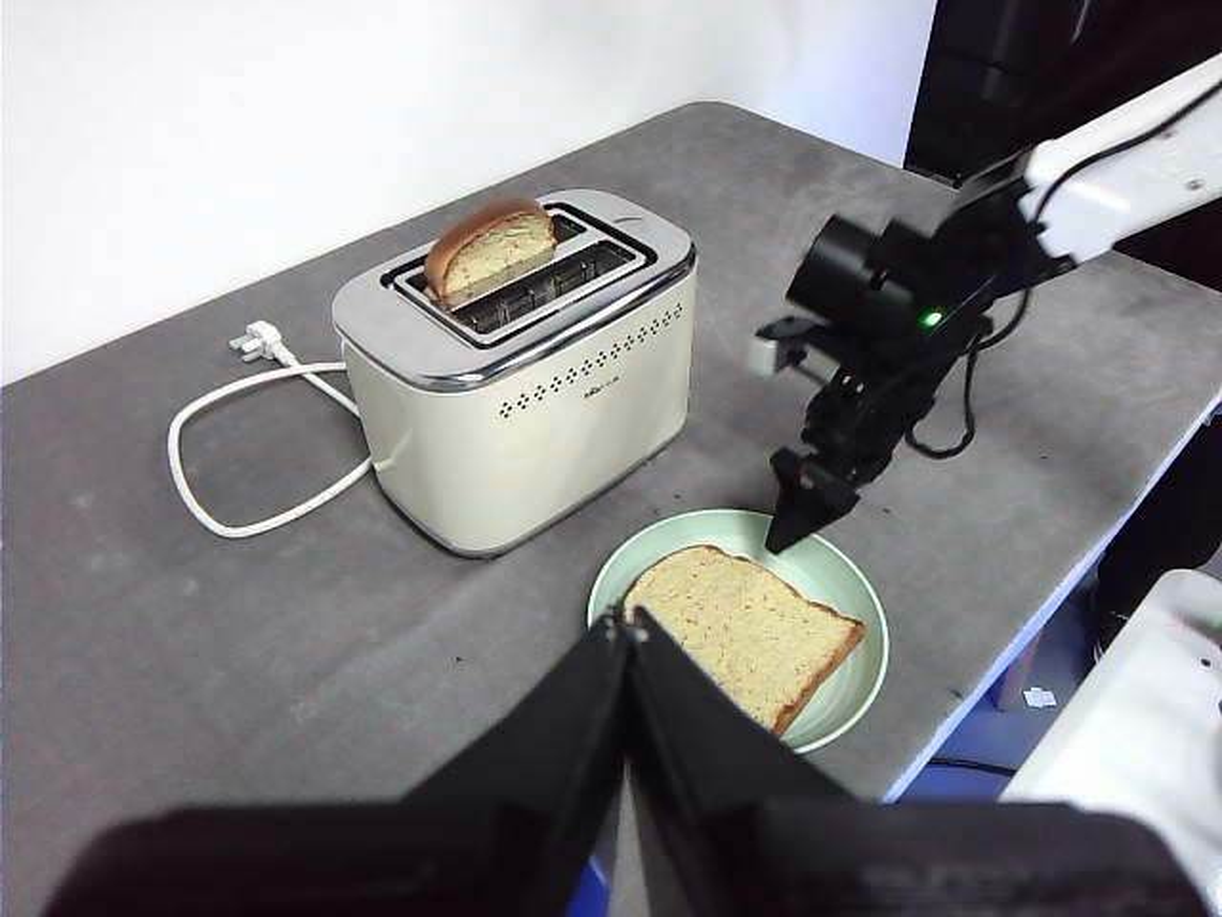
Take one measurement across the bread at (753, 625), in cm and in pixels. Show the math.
Physical span ≈ 13.8 cm
Edges: (669, 555), (820, 681)
Span in pixels = √((820 - 669)² + (681 - 555)²) = 197 px
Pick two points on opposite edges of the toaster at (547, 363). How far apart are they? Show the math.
Physical span ≈ 25.7 cm
Edges: (366, 436), (694, 305)
Span in pixels = √((694 - 366)² + (436 - 305)²) = 353 px
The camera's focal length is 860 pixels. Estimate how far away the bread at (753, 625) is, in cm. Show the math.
Distance from the camera = focal length × physical span / span in pixels = 860 × 13.8 / 197 = 60.2 cm
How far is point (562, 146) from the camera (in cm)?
114.0
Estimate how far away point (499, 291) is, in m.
0.58
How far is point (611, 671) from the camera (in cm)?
10.6
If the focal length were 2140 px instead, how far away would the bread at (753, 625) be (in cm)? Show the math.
Distance from the camera = focal length × physical span / span in pixels = 2140 × 13.8 / 197 = 149.9 cm
